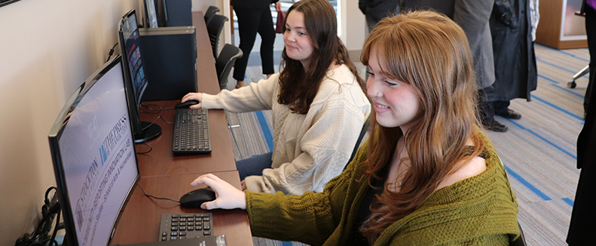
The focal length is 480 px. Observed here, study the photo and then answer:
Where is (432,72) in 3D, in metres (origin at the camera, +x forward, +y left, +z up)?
(0.98, -0.27, 0.10)

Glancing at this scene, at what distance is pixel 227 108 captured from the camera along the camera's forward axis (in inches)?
82.5

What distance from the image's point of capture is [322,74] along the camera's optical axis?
1773 millimetres

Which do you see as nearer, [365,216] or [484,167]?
[484,167]

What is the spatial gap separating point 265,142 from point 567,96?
2.79 metres

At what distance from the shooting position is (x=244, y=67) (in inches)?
172

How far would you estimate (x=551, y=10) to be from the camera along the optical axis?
6012 millimetres

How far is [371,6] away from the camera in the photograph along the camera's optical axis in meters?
4.28

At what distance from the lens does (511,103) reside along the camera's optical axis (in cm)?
416

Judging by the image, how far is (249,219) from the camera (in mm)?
1314

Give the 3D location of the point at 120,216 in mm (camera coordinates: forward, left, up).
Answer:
(1092, 403, -211)

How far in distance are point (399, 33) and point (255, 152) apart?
2.36 m

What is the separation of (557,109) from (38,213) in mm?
3915

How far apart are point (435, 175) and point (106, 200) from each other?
0.68m

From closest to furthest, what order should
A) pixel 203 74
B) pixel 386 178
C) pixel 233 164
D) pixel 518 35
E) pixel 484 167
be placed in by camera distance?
pixel 484 167
pixel 386 178
pixel 233 164
pixel 203 74
pixel 518 35

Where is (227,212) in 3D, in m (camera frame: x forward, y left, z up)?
(1.27, 0.18, -0.23)

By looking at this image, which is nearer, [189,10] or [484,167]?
[484,167]

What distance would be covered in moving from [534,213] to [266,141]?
1.78 meters

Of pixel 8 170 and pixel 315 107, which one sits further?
pixel 315 107

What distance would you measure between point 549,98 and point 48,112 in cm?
412

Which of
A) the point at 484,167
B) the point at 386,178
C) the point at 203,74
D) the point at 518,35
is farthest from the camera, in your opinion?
the point at 518,35

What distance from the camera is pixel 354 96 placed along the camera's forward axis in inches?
66.9

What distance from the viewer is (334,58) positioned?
182cm
